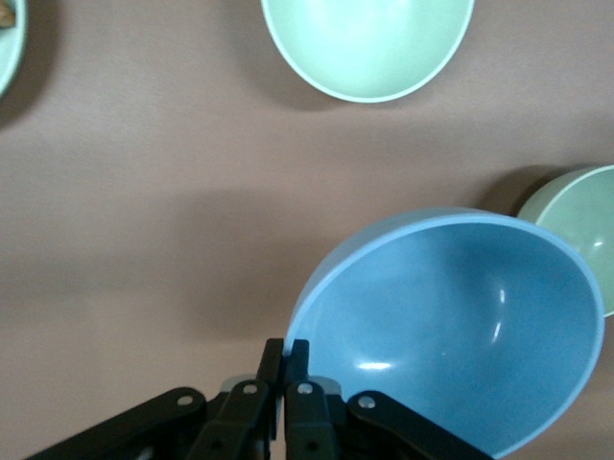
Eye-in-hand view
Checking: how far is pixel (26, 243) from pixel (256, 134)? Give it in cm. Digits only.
20.6

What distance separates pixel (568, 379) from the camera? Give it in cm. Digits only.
16.1

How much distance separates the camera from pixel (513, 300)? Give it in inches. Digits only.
7.1

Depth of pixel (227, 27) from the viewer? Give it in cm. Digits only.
27.2

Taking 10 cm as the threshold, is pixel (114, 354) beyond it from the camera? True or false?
true

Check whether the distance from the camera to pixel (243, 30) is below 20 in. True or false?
true

